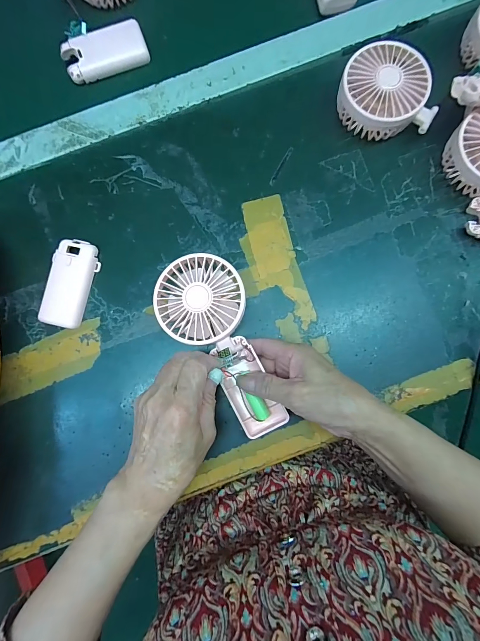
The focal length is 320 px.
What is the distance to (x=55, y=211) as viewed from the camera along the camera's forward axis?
0.358m

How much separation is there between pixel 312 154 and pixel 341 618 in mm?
404

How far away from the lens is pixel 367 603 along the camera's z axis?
0.195 metres

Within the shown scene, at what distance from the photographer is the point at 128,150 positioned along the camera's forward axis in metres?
0.364

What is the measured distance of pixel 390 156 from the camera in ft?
1.173

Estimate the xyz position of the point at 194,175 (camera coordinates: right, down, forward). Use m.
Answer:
(-0.051, -0.164, 0.359)

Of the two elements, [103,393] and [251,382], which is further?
[103,393]

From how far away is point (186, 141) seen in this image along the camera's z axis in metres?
0.363

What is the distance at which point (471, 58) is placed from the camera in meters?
0.350

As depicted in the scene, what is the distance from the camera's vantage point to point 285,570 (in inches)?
8.87

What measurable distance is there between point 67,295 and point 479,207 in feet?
1.451

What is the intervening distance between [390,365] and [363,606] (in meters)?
0.204

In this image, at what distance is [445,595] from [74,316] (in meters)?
0.371

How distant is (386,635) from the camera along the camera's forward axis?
175mm

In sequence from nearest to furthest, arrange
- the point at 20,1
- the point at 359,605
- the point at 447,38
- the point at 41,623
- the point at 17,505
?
the point at 359,605 < the point at 41,623 < the point at 17,505 < the point at 447,38 < the point at 20,1

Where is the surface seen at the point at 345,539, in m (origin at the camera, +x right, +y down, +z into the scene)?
(0.078, 0.162, 0.236)

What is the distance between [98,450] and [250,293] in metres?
0.228

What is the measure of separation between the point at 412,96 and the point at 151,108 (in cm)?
27.9

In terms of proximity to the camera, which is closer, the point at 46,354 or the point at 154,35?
the point at 46,354

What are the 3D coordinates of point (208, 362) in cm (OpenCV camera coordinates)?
(-2.7, 3.6, 27.0)

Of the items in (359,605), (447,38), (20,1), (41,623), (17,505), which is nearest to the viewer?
(359,605)

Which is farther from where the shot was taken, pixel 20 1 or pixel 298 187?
pixel 20 1

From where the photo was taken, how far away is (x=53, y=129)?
0.362 metres
